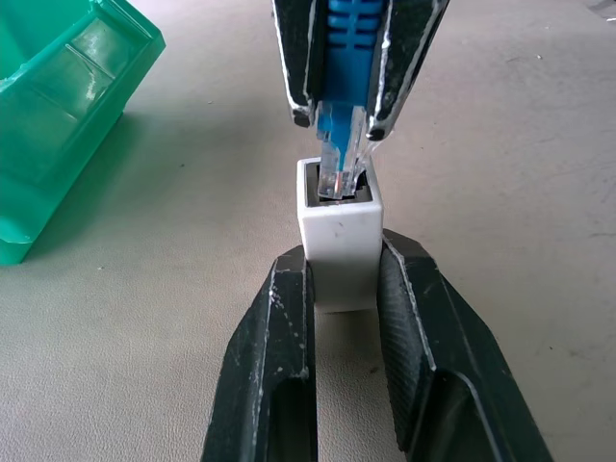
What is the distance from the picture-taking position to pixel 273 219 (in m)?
0.120

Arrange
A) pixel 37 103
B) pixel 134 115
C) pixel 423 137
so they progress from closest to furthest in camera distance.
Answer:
pixel 37 103 → pixel 423 137 → pixel 134 115

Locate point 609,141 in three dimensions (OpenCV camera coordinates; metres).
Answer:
(0.107, -0.032, 0.132)

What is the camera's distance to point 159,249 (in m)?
0.116

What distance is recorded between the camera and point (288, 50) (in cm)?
6.2

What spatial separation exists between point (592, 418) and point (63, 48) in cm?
18.4

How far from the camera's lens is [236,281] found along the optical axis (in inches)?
4.16

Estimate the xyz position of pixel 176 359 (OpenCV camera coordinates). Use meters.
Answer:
(-0.032, 0.031, 0.093)

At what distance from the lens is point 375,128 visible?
0.065 metres

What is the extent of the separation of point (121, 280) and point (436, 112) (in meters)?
0.133

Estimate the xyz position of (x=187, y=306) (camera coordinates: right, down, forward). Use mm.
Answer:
(-32, 20, 102)

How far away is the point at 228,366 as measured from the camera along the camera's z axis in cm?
6.2

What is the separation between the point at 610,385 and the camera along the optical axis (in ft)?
0.260

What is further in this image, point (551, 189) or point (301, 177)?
point (551, 189)

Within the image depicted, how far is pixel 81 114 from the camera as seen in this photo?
0.428 feet

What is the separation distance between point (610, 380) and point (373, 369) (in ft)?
0.164

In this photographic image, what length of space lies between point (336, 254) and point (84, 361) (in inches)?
2.74

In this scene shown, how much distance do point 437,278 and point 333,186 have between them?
2.7 cm

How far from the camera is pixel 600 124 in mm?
140

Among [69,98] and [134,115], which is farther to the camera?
[134,115]

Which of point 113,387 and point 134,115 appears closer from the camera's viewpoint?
point 113,387

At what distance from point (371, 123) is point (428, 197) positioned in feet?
0.212

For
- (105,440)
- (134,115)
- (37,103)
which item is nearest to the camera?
(105,440)
